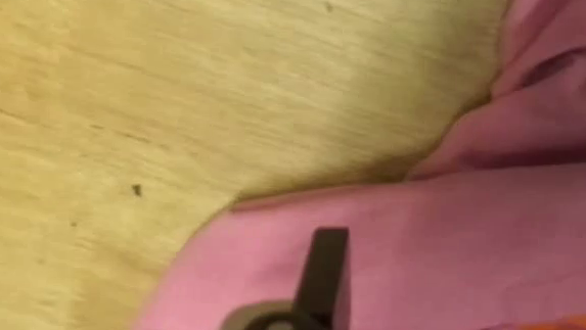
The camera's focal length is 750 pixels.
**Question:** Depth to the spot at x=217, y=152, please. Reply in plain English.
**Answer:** About 27.0 centimetres from the camera.

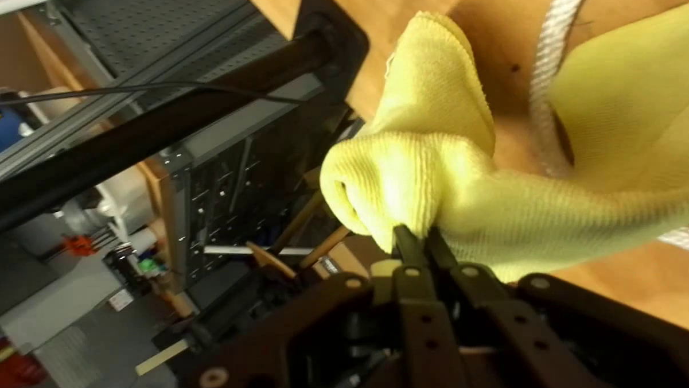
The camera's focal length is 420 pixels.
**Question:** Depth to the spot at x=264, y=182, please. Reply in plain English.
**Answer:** About 173.9 centimetres from the camera.

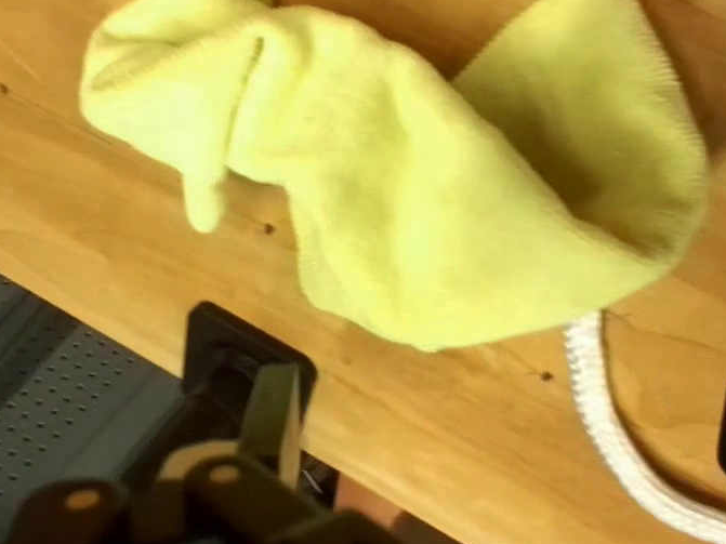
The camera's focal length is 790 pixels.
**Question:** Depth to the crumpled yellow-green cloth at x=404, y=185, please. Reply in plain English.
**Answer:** About 23.0 centimetres from the camera.

